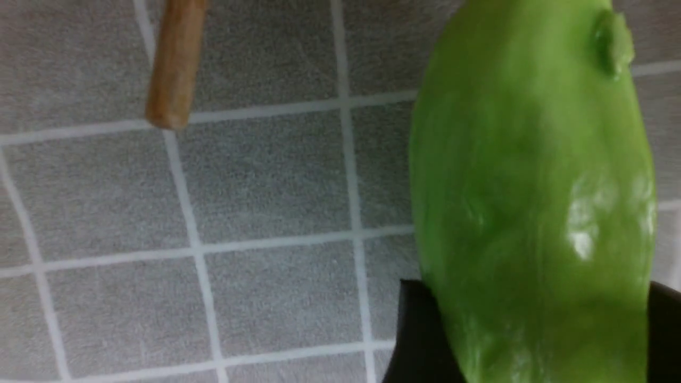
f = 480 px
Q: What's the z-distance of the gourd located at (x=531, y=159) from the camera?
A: about 0.085 m
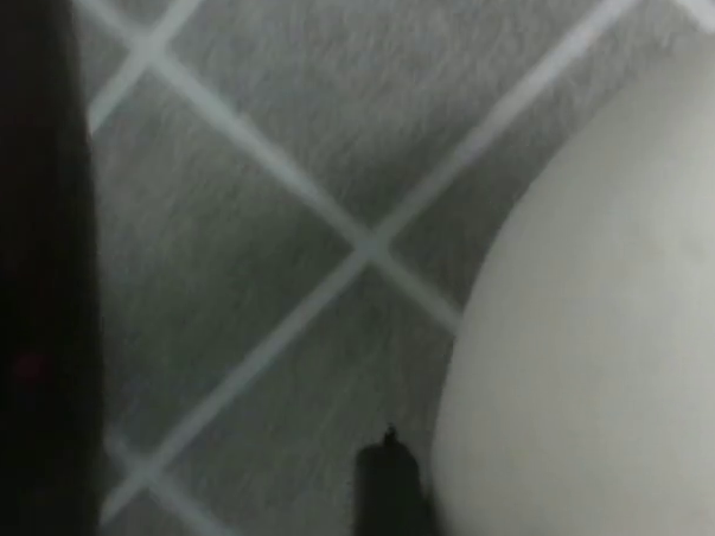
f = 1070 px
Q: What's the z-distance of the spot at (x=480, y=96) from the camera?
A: about 0.133 m
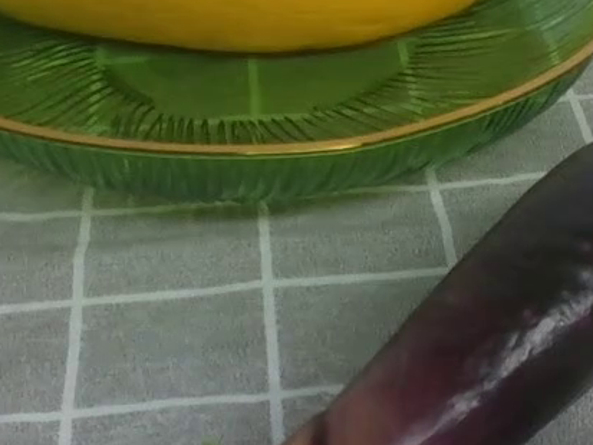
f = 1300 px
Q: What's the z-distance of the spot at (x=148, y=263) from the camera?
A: about 0.346 m
